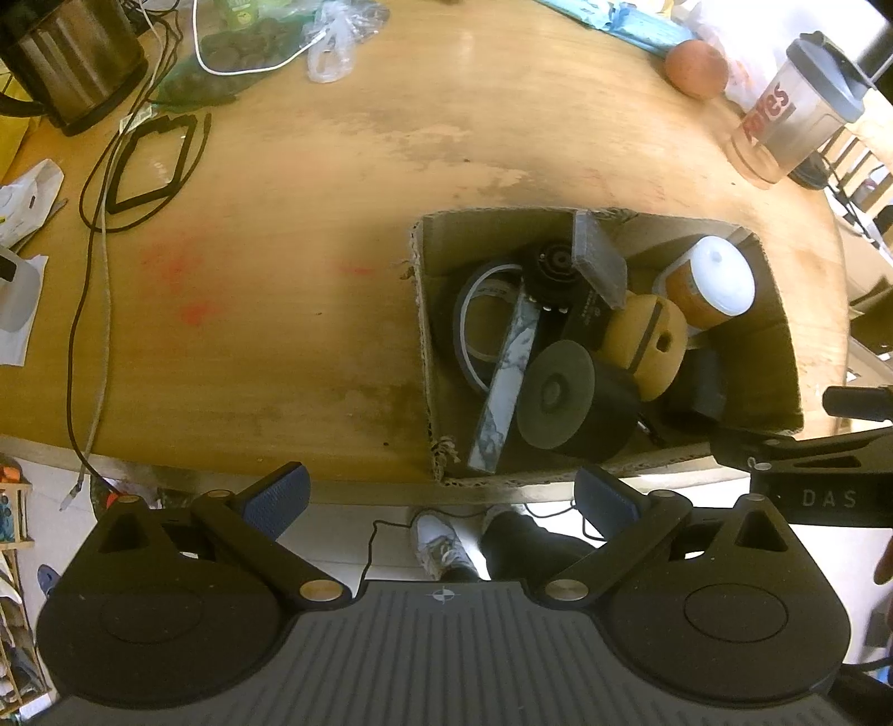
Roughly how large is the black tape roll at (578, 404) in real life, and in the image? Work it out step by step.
Physical size: about 5.0 cm
Edge pixels: (567, 454), (592, 355)
Apparent size = sqrt((592 - 567)^2 + (454 - 355)^2) = 102 px
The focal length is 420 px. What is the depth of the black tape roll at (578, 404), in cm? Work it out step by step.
Depth = focal length * physical size / apparent size = 420 * 5.0 / 102 = 20.6 cm
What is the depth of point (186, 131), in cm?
29.7
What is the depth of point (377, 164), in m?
0.294
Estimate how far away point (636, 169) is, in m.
0.309
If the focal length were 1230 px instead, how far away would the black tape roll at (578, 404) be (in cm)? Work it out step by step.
Depth = focal length * physical size / apparent size = 1230 * 5.0 / 102 = 60.3 cm
